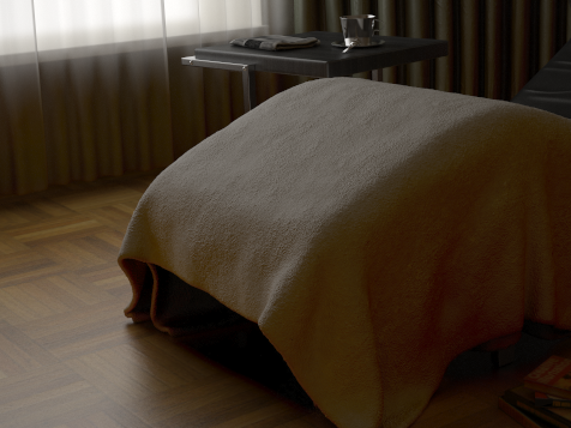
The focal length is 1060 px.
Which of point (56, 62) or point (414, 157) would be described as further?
point (56, 62)

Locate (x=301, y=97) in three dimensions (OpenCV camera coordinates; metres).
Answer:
(0.04, -0.25, 2.29)

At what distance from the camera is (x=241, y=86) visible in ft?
12.6

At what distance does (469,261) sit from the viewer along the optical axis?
1.97m

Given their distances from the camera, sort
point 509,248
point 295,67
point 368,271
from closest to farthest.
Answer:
point 368,271 → point 509,248 → point 295,67

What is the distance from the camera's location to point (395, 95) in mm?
2164

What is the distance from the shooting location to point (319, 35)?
3.18m

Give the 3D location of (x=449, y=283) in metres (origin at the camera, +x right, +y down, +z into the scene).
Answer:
(0.30, 0.13, 1.97)

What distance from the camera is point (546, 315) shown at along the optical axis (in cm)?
205

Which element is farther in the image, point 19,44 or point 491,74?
point 491,74

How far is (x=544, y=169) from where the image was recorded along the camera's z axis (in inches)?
80.4

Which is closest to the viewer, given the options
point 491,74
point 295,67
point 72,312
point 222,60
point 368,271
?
point 368,271

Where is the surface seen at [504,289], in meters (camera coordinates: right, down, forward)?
(0.41, 0.14, 2.01)

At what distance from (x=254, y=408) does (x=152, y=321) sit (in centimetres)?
46

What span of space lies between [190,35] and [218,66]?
0.81 meters

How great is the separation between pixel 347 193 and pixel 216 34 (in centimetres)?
199

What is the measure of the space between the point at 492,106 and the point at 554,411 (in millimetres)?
581

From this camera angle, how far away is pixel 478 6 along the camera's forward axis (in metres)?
3.71

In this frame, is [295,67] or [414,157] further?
[295,67]

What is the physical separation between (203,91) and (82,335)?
60.6 inches

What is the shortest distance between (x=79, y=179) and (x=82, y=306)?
111cm

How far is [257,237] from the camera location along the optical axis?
1903mm

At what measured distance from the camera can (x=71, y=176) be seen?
3519 mm
